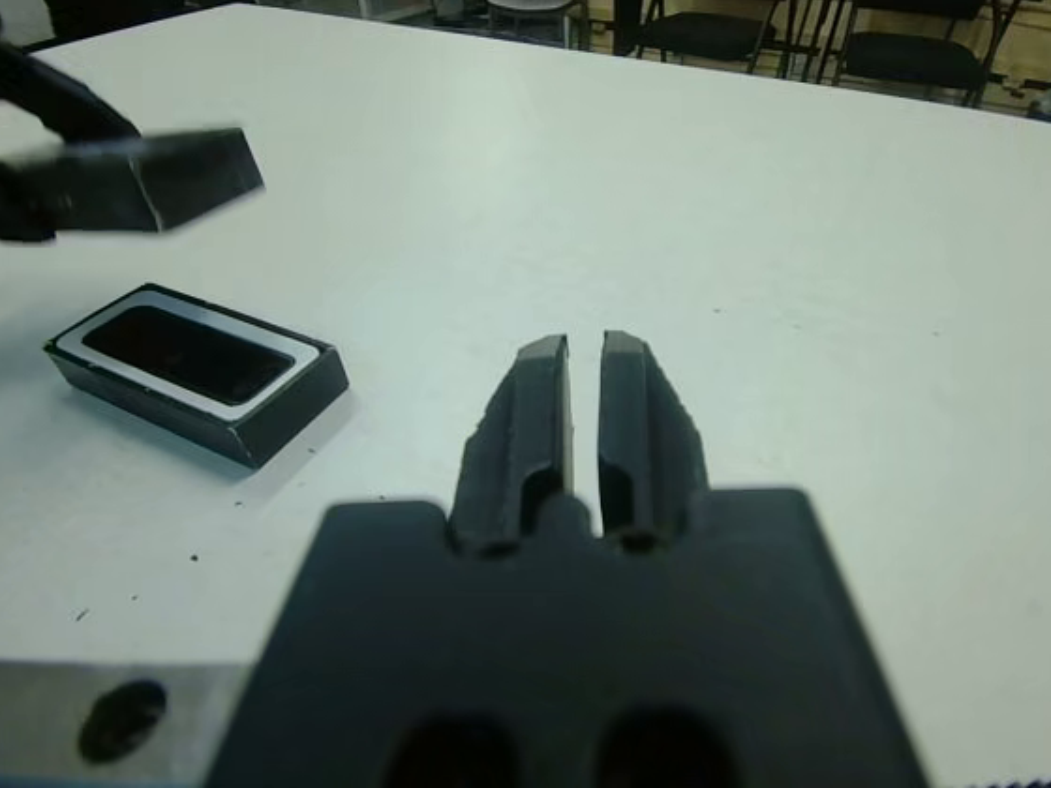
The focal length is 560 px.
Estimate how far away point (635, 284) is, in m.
0.29
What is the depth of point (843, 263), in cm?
30.5
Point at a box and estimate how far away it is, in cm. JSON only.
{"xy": [228, 379], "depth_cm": 20.2}
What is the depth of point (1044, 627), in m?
0.16
